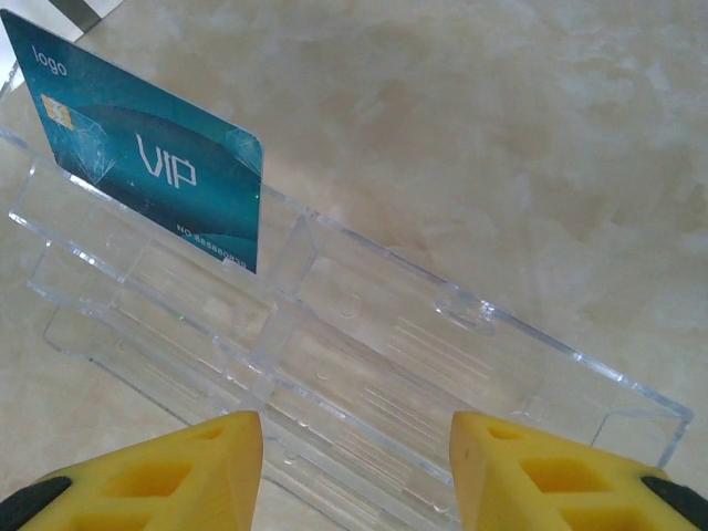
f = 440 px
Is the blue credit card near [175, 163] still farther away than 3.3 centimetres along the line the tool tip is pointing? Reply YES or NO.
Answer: YES.
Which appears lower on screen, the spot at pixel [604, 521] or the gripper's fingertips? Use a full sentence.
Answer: The spot at pixel [604, 521] is lower in the photo.
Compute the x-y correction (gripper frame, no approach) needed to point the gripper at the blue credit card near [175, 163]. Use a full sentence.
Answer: To line the gripper up with the blue credit card near [175, 163] in its own frame, it should move 4.9 centimetres to the left and 4.7 centimetres up.
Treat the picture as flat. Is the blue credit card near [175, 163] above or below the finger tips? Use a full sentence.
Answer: The blue credit card near [175, 163] appears above the finger tips in the picture.
